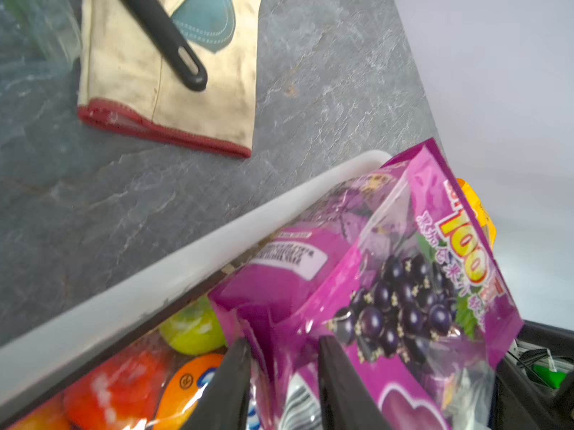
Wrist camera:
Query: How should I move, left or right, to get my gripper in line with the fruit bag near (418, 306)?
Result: Right
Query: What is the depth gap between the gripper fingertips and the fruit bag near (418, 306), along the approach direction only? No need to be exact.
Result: 2 centimeters
